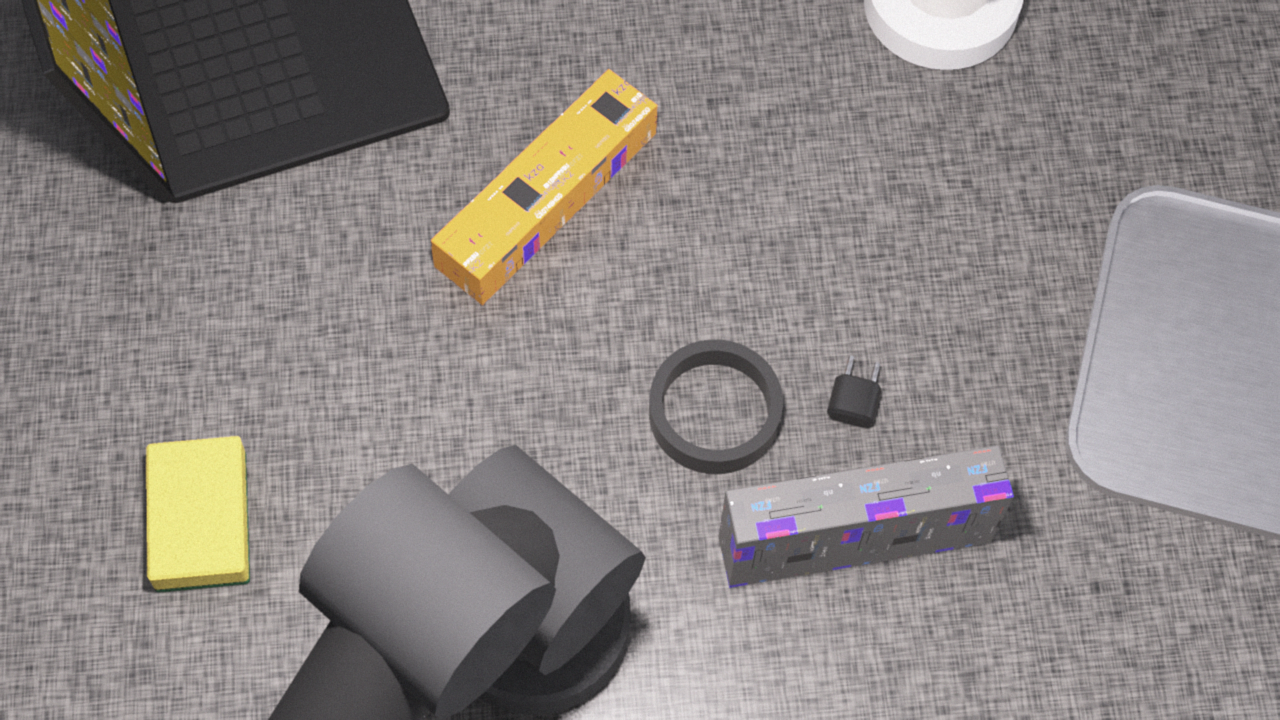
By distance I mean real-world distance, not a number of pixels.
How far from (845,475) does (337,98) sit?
498 mm

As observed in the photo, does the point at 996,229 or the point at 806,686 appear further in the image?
the point at 996,229

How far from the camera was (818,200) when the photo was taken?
61.77 inches

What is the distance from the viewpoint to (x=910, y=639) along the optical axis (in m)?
1.426

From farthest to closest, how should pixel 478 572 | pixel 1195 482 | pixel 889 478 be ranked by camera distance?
pixel 1195 482 → pixel 889 478 → pixel 478 572

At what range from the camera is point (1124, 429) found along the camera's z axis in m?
1.492

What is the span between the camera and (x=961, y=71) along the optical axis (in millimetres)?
1620

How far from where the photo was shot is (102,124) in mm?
1435

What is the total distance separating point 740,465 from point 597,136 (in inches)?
10.53

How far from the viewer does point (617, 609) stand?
1394 mm

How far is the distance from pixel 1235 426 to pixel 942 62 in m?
0.353

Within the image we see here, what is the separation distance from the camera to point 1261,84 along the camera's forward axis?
1620mm

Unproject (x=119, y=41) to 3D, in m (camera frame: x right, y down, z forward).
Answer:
(-0.392, -0.240, 1.585)

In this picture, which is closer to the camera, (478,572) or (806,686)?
(478,572)

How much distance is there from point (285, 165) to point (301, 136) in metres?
0.026

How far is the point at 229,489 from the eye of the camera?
1.430 metres

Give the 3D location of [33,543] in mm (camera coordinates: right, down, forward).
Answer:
(-416, 126, 1442)
